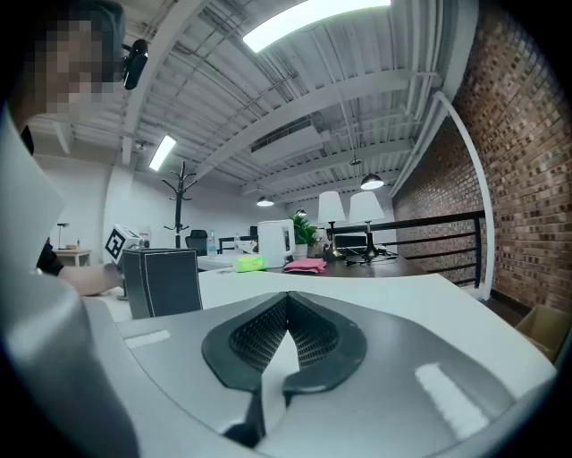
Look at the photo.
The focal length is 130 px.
What is the depth value of the spot at x=271, y=210 in cm?
Its depth is about 493 cm.
Could you figure out which of the spot at x=239, y=121 and the spot at x=286, y=227 is farther away?
The spot at x=239, y=121 is the farther one.
Of the spot at x=297, y=124 and the spot at x=286, y=234, which lies nearer to the camera?
The spot at x=286, y=234 is closest.
